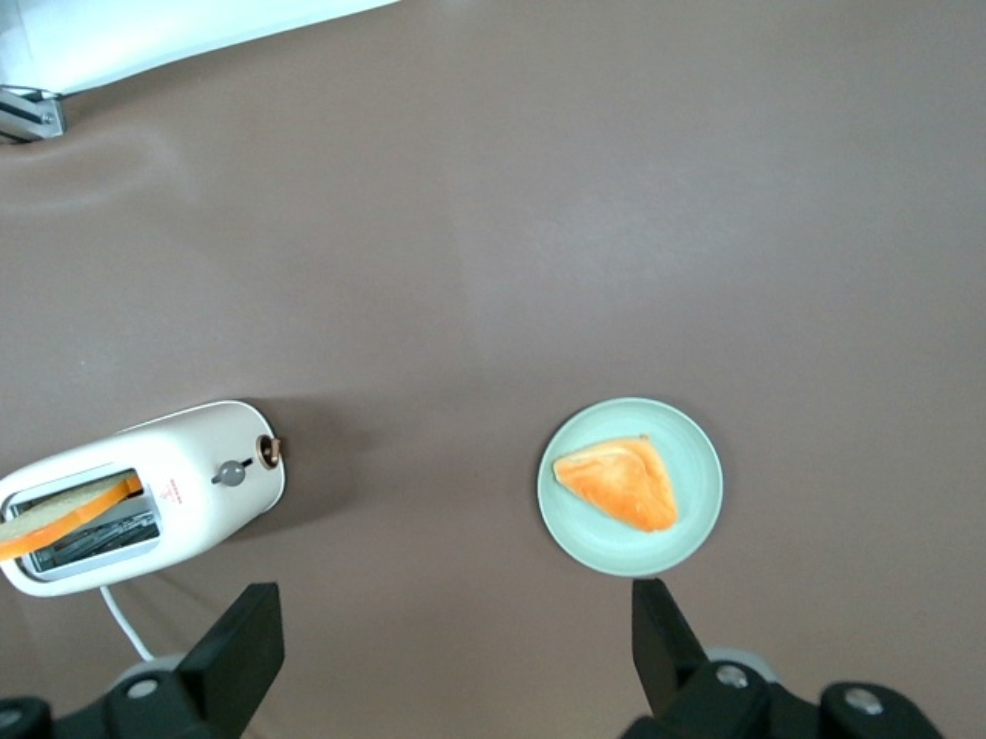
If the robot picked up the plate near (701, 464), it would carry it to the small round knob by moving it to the left in the frame.
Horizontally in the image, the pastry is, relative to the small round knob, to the right.
